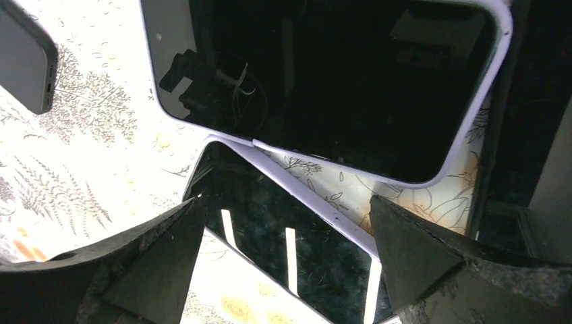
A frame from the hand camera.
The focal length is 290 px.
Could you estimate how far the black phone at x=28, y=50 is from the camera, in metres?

about 0.19 m

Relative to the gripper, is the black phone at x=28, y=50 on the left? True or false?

true

